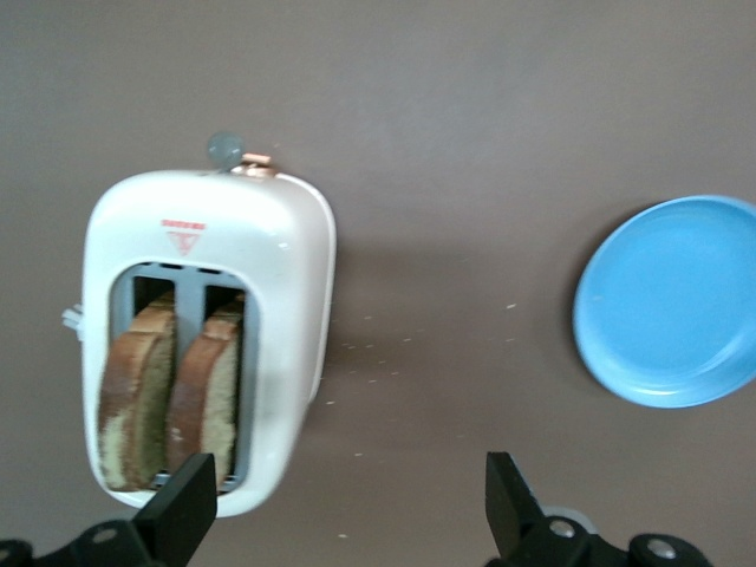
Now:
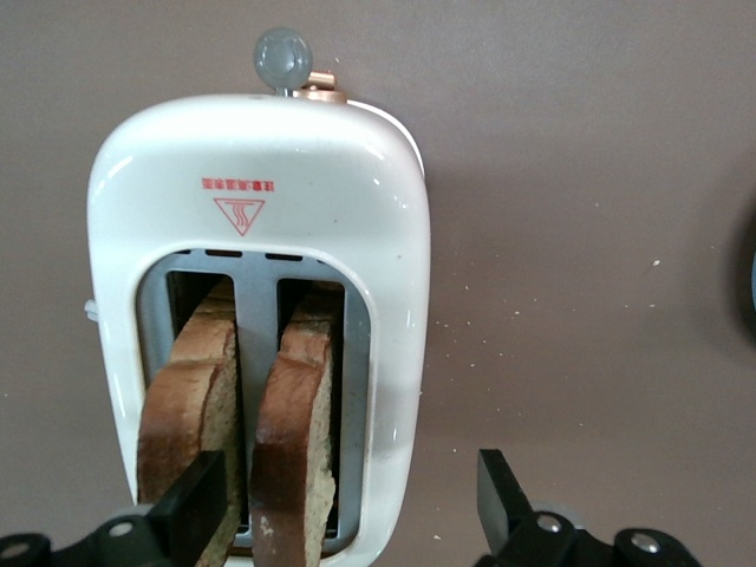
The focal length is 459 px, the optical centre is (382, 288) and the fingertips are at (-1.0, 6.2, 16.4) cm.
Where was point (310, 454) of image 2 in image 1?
[211, 393]
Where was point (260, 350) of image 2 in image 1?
[190, 332]
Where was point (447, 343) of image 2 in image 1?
[351, 362]
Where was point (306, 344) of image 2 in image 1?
[218, 328]
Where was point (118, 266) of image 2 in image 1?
[102, 270]
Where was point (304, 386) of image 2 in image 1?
[211, 349]
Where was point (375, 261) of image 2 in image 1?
[264, 276]
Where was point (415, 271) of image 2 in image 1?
[292, 285]
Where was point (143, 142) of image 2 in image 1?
[127, 197]
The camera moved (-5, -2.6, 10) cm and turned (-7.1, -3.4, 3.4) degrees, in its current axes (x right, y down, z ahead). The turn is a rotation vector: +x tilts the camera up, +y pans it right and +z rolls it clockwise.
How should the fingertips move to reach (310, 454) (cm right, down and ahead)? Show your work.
Match in image 1: (211, 393)
Lens distortion: small
Corrected for the turn = (211, 393) rotated by (7.1, 3.4, -3.4) degrees = (249, 342)
Disparity in y = 342 - 454 = -112 px
Pixels from centre = 342 - 288 = 54 px
Depth = (focal length * move down - pixels from centre * move ahead) / disparity = (459 * (-2.6) - 54 * 10) / (-112) = (-1193.4 - 540) / (-112) = -1733.4 / (-112) = 15.5 cm
Right of the camera = (x - centre x) * depth / focal length = (310 - 382) * 15.5 / 459 = -2.4 cm
Down from the camera = (y - centre y) * depth / focal length = (454 - 288) * 15.5 / 459 = 5.6 cm
Offset = (right, down, depth) - fingertips = (-2.4, 5.6, 15.5) - (-1.0, 6.2, 16.4) = (-1.4, -0.6, -0.9) cm
Between the fingers? yes
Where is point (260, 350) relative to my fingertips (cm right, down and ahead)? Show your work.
Match in image 1: (190, 332)
Lens distortion: small
Corrected for the turn = (190, 332) rotated by (7.1, 3.4, -3.4) degrees = (223, 285)
Disparity in y = 285 - 350 = -65 px
Pixels from centre = 285 - 288 = -3 px
Depth = (focal length * move down - pixels from centre * move ahead) / disparity = (459 * (-2.6) - (-3) * 10) / (-65) = (-1193.4 - (-30)) / (-65) = -1163.4 / (-65) = 17.9 cm
Right of the camera = (x - centre x) * depth / focal length = (260 - 382) * 17.9 / 459 = -4.8 cm
Down from the camera = (y - centre y) * depth / focal length = (350 - 288) * 17.9 / 459 = 2.4 cm
Offset = (right, down, depth) - fingertips = (-4.8, 2.4, 17.9) - (-1.0, 6.2, 16.4) = (-3.8, -3.8, 1.5) cm
Between the fingers? no
